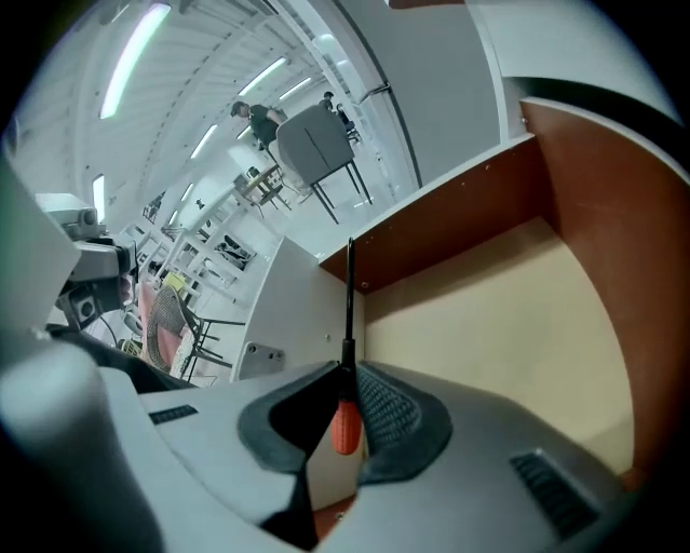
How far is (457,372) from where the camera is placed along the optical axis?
127 millimetres

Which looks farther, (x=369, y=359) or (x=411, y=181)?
(x=411, y=181)

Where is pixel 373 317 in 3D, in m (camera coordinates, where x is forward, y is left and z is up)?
(0.233, -0.041, -0.060)

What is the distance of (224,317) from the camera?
4.931ft

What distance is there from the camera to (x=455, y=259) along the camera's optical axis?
0.607ft

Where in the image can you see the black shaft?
[349,297]

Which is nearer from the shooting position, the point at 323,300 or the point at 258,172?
the point at 323,300

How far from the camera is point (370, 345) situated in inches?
8.30

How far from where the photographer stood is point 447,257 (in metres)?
0.192

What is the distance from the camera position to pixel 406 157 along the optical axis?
404 mm

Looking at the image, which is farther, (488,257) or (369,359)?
(369,359)

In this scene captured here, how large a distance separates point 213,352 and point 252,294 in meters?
0.714

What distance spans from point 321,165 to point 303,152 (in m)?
0.144

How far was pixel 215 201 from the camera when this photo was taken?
1.096m

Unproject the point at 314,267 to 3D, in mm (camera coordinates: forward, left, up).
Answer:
(208, 39, 12)

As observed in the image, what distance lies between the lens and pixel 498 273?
13.9cm

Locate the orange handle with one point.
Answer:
(345,428)

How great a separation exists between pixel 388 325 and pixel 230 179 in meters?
5.833

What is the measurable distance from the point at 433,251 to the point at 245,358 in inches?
8.77
